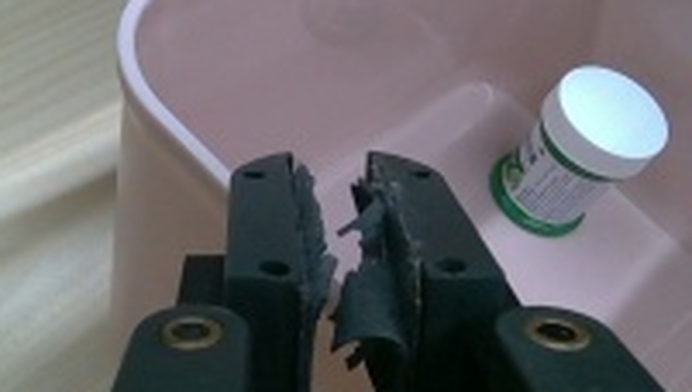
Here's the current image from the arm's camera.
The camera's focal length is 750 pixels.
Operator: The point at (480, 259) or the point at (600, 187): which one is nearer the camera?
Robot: The point at (480, 259)
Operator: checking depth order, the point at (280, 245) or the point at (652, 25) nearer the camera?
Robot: The point at (280, 245)
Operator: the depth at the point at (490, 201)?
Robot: About 30cm
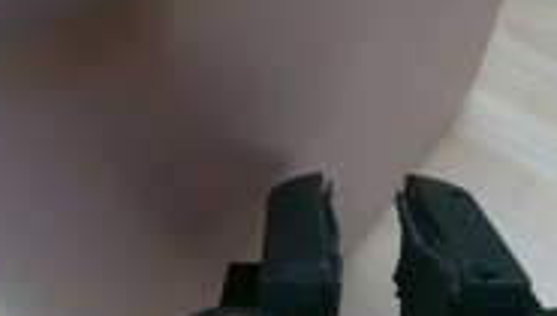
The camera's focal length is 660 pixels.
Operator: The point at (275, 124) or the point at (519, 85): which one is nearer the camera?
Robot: The point at (275, 124)
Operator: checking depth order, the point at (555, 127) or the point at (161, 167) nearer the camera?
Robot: The point at (161, 167)
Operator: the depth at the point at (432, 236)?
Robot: About 9cm
